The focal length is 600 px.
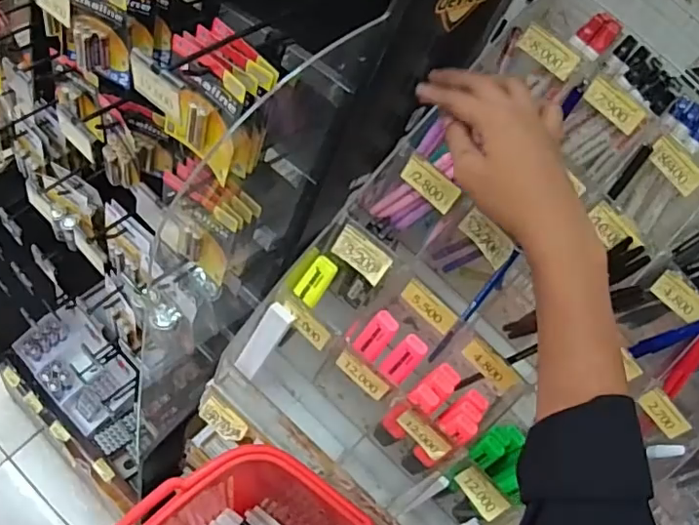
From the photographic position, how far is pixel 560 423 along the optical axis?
1.120 feet

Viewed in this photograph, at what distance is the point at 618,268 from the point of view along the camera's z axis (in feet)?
1.575

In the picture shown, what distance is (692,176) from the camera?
1.504ft

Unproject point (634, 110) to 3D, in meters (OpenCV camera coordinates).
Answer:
(0.243, -0.139, 0.467)

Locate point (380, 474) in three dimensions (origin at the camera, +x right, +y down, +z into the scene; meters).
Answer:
(0.034, 0.215, 0.589)

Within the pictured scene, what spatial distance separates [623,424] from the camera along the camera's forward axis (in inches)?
13.39

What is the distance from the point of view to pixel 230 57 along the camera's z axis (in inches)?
17.27

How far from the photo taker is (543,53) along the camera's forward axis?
1.611 ft

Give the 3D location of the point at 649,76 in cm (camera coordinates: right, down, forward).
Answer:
(26.5, -17.5, 47.1)

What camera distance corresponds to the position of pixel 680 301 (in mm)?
459

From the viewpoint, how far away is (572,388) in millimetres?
340

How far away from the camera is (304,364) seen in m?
0.593
